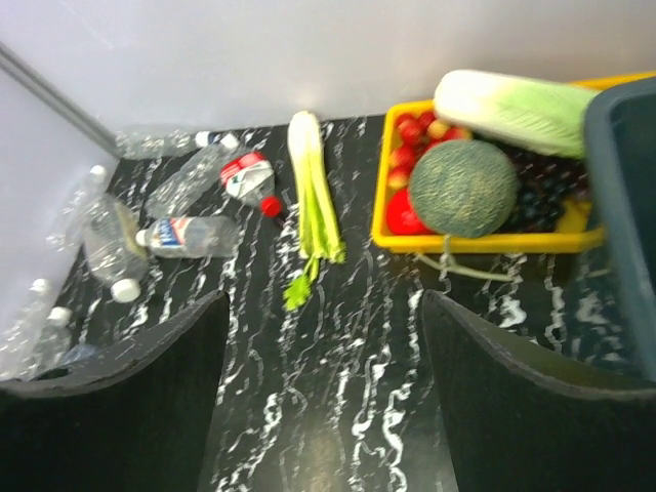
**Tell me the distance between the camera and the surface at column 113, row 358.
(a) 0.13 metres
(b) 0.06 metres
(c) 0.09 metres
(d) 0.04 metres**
(c) 0.09 metres

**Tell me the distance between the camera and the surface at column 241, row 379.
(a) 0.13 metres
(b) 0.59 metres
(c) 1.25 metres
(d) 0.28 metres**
(b) 0.59 metres

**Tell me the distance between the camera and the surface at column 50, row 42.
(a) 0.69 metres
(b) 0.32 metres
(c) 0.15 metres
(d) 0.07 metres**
(a) 0.69 metres

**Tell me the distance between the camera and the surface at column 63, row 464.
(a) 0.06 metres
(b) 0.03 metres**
(a) 0.06 metres

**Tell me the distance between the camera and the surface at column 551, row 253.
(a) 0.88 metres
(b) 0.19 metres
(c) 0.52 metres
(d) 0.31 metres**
(c) 0.52 metres

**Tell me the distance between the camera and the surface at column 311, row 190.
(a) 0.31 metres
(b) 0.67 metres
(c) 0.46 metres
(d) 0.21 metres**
(b) 0.67 metres

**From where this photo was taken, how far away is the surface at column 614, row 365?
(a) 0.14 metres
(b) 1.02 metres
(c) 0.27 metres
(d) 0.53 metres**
(c) 0.27 metres

